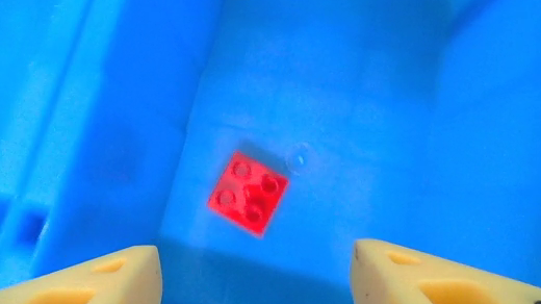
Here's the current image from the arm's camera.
Operator: Should a planner that only sees the right half of the picture be able to grasp the bright blue bin @ column 359, row 23?
Robot: Yes.
Operator: If you cut the photo in half but wanted to keep the part of the bright blue bin @ column 359, row 23, which half would you throw away, right or left?
Robot: Left.
